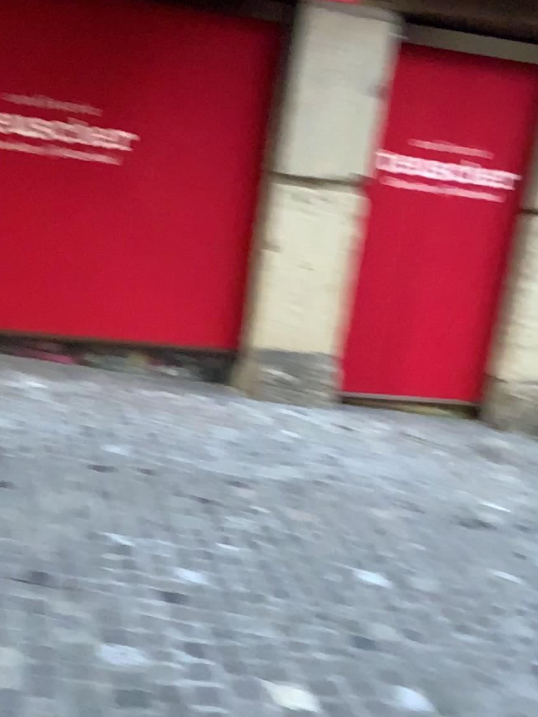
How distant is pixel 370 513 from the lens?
4.27 metres

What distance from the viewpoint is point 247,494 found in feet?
13.8

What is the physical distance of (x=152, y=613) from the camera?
292 cm

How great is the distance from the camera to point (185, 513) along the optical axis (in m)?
3.83

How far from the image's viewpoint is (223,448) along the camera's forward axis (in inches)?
189

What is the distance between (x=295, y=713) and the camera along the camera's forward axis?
252 cm

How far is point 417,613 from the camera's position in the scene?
3.34 meters
